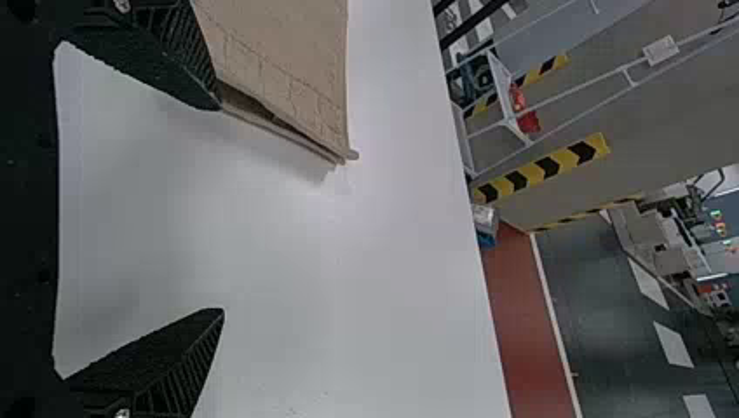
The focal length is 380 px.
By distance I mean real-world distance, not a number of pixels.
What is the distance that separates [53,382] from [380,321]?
0.224 meters

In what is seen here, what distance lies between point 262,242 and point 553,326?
9.056 feet

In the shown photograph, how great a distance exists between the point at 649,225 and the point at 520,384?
5.182m

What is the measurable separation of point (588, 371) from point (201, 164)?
3.255m

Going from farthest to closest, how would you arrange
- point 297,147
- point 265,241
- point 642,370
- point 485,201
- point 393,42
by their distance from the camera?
point 642,370, point 485,201, point 393,42, point 297,147, point 265,241

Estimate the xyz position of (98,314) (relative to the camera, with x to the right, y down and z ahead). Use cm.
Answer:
(-12.4, 4.8, 16.8)

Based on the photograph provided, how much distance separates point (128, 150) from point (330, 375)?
178 millimetres

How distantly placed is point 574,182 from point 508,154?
417 millimetres

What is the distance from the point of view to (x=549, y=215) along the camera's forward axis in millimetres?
2621

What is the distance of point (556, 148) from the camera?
2.114 m

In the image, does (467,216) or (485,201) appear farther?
(485,201)

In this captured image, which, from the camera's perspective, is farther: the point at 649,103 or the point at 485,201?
the point at 485,201

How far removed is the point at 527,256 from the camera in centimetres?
274.4

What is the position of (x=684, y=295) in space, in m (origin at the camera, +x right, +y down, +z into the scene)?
(7.096, 2.020, 8.610)

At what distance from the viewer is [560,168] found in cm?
209.3

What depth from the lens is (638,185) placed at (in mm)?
2307

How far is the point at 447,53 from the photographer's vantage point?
117.18 inches

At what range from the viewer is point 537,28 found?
239.0cm

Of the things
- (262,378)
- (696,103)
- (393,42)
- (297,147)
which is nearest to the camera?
(262,378)

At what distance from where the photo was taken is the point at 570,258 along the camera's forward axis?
3513 millimetres

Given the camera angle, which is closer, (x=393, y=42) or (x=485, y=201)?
(x=393, y=42)

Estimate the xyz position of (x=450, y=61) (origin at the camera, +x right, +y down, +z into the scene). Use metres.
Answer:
(0.590, -1.142, 2.956)

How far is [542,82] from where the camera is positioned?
7.609ft
